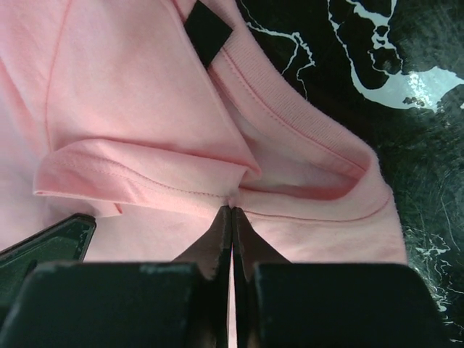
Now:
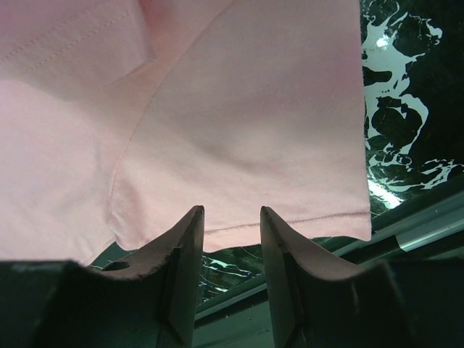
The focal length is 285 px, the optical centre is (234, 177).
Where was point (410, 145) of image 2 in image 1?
out of view
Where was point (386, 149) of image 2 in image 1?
out of view
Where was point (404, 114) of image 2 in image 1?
out of view
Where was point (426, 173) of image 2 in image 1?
out of view
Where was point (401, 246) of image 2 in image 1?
out of view
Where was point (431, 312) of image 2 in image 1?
on the gripper
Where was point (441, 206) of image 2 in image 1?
out of view
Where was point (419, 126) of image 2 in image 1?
out of view
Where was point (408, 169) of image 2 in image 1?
out of view
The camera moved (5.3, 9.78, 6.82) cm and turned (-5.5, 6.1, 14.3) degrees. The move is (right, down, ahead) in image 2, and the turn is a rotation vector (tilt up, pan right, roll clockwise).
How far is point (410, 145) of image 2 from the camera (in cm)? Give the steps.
In image 1: out of view, so can't triangulate
Depth by eye ≈ 15.0 cm
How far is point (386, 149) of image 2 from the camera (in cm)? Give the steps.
In image 1: out of view, so can't triangulate
Depth by eye ≈ 15.3 cm
